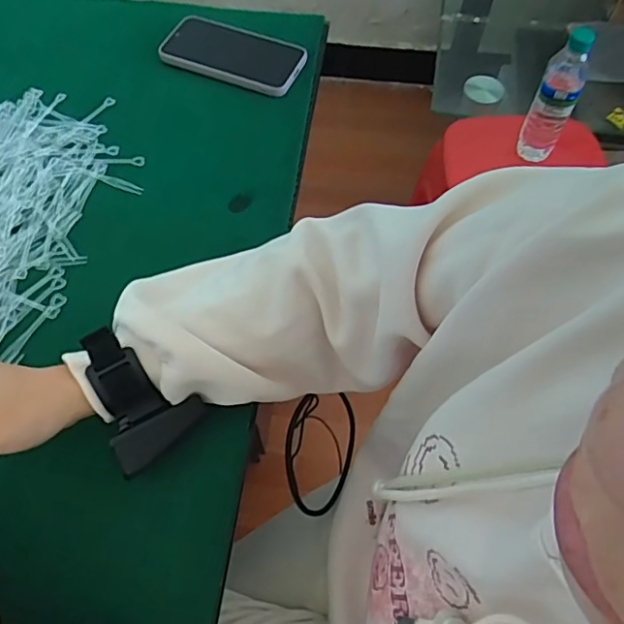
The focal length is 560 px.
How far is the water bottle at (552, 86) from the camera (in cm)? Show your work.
Opposite edges: (587, 26), (528, 162)
Actual span ≈ 23.3 cm
Span in pixels = √((587 − 528)² + (162 − 26)²) = 148 px
Distance from the camera = focal length × actual span / span in pixels = 560 × 23.3 / 148 = 88.2 cm
